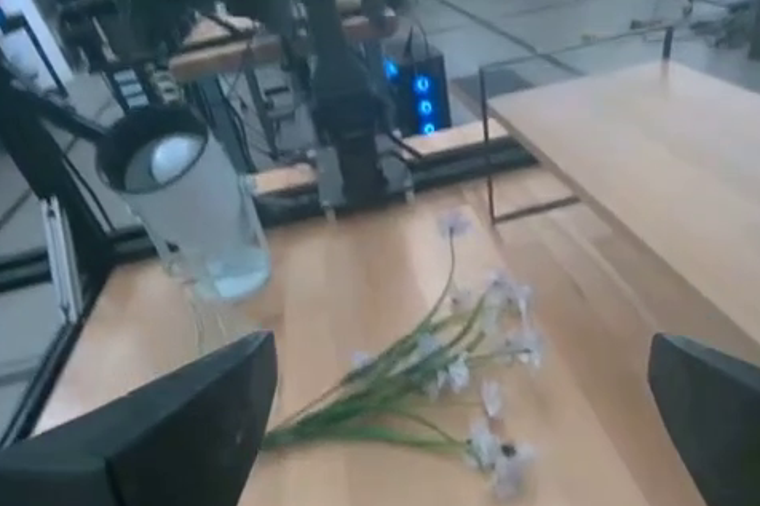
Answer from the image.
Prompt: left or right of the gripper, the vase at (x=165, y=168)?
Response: It's left for the vase at (x=165, y=168).

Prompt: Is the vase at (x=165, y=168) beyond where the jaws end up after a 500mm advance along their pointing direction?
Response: No.

